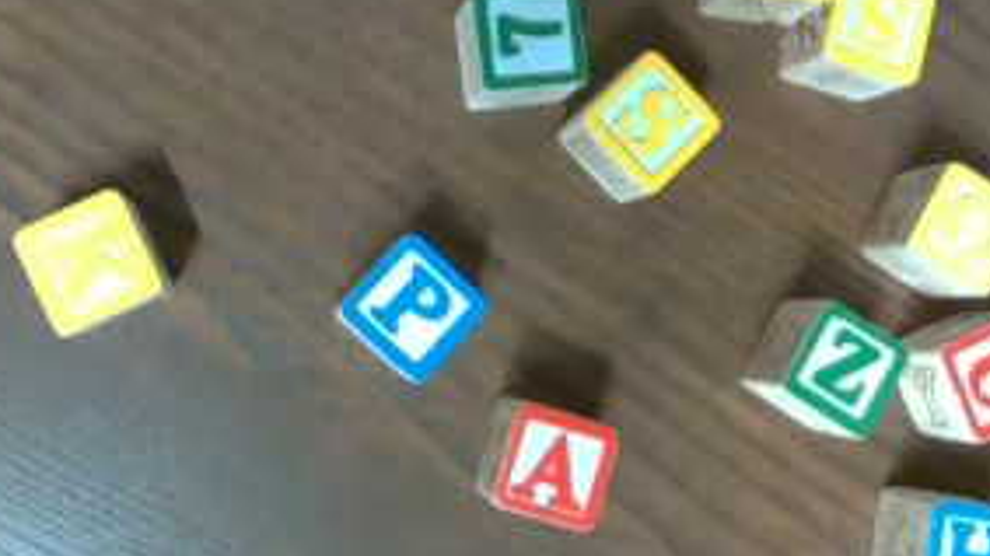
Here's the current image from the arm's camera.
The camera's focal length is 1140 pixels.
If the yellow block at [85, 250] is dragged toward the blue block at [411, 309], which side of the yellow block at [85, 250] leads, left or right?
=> Right.
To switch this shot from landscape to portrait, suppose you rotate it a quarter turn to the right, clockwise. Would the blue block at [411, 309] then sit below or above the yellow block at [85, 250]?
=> Below.
